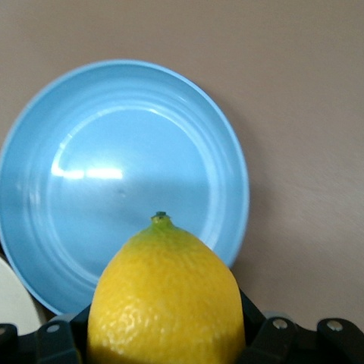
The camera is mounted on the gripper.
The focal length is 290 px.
Distance from camera: which is greater, the lemon seen at 166,299 or the blue plate seen at 87,190?
blue plate
which of the surface at 90,189 and the surface at 237,227 does the camera see from farther away
surface at 90,189
Of the surface at 168,126 and the surface at 229,310, which lies nearer to the camera?
surface at 229,310
Of the surface at 74,280 and the surface at 133,283, which lies nearer to the camera?
surface at 133,283
Please give distance of the lemon seen at 166,299 from the blue plate seen at 87,190. (in mm) Number only.
167
Compute the depth of the surface at 55,328 in camera coordinates. (in mm) Number only.
105
Checking: how far is the surface at 237,227 from the surface at 74,280? (in mm) Number only.
136
